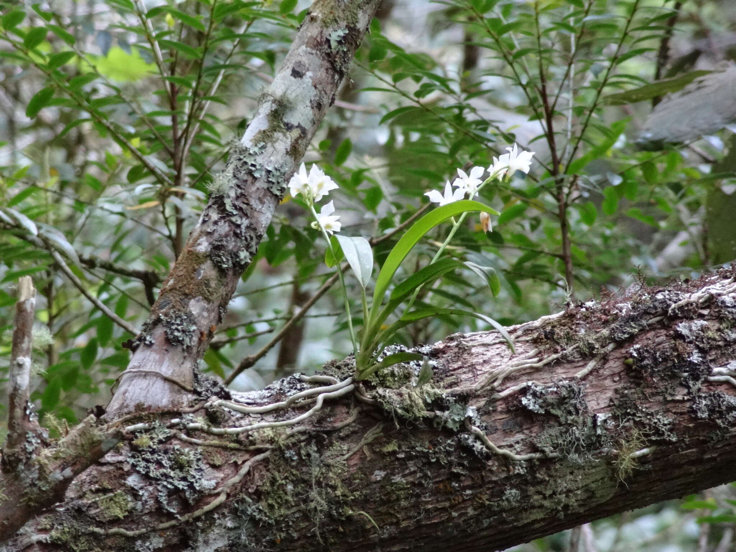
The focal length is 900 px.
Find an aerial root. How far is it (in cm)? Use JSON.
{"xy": [275, 424], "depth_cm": 76.0}
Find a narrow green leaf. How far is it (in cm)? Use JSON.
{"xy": [415, 239], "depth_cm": 78.3}
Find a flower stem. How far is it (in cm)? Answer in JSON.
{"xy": [341, 281], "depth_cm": 82.1}
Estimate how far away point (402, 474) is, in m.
0.759
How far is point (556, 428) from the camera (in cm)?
78.5
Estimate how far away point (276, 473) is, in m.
0.747
